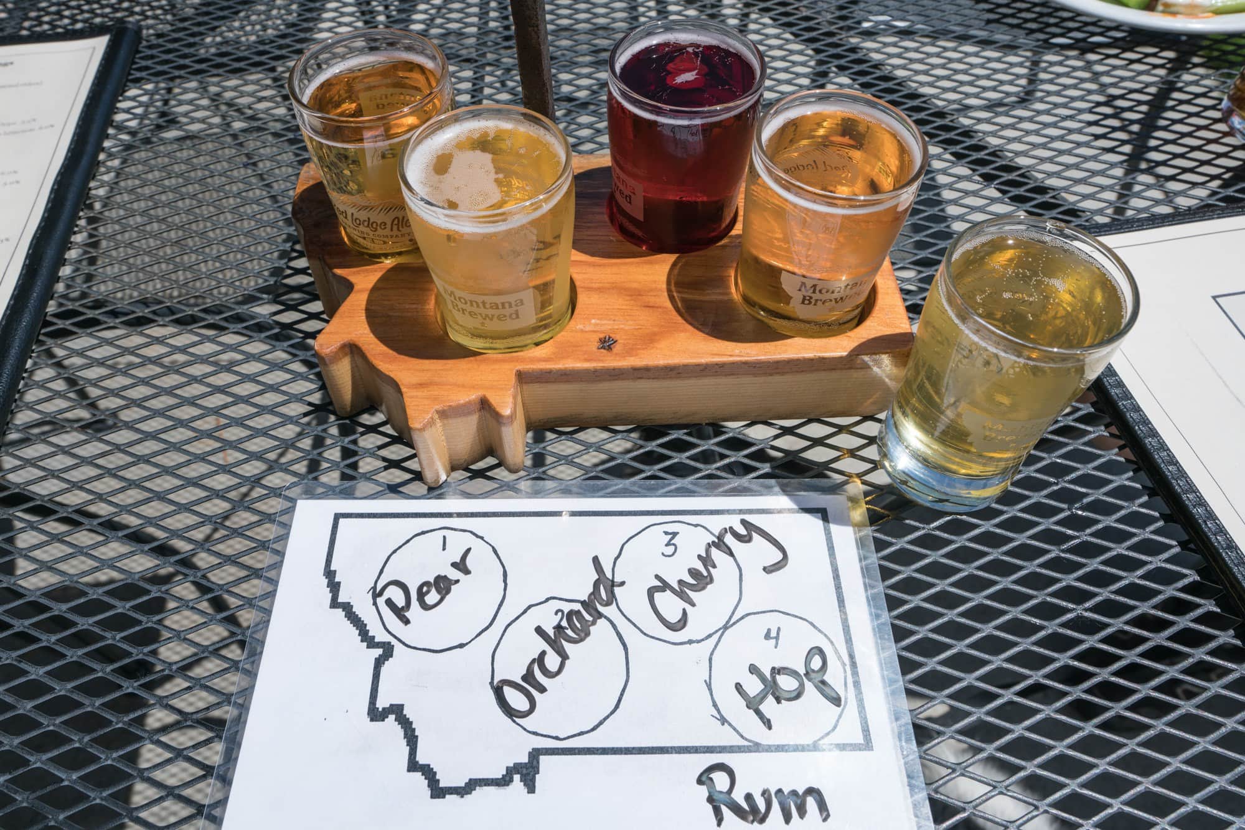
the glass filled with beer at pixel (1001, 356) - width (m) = 0.06
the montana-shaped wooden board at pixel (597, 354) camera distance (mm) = 410
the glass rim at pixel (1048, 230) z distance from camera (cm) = 38
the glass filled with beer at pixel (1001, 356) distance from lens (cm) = 35
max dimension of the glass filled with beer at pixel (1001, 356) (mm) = 103
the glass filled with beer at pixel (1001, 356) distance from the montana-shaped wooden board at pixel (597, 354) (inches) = 5
